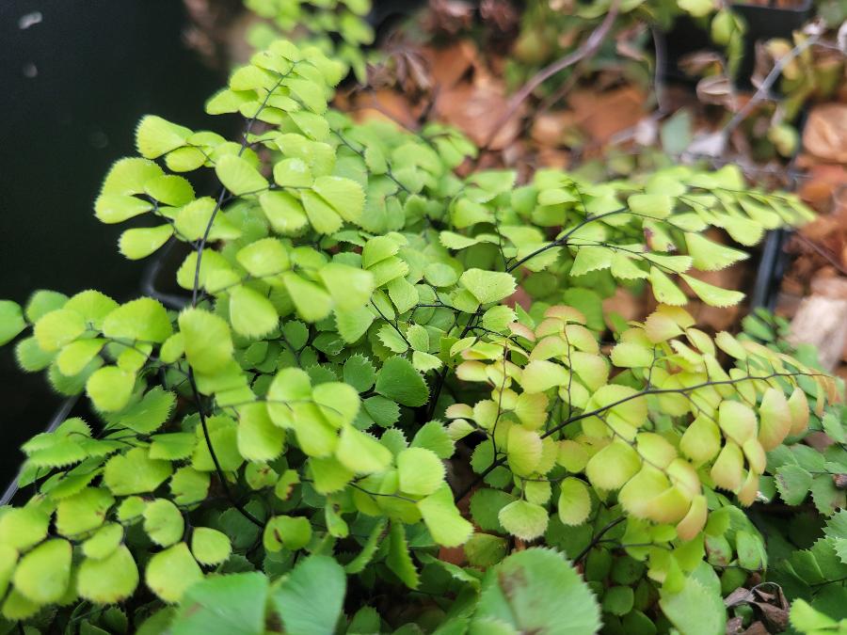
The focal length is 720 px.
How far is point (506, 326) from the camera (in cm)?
18.9
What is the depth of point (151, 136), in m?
0.17
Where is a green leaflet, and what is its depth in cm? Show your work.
Position in the image: (205, 340)
Edge pixels: (191, 309), (219, 370)
Span in pixels = sqrt((219 - 191)^2 + (370 - 309)^2) = 67 px
Real span ≈ 1.4 cm
Distance from the camera = focal length * real span / span in pixels = 720 * 1.4 / 67 = 15.0 cm
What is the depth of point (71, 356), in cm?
15.0
